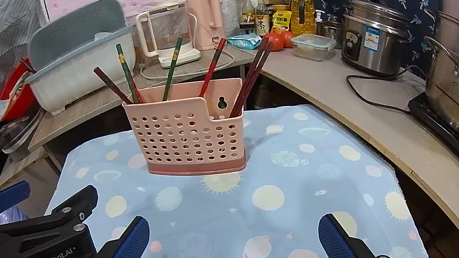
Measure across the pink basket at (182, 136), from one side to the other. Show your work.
Actual size ≈ 15.9 cm
Edge pixels: (181, 83), (190, 174)
Size in the image = √((190 - 181)² + (174 - 83)²) = 91 px
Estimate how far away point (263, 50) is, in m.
0.277
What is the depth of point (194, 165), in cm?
36.1
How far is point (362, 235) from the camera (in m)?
0.253
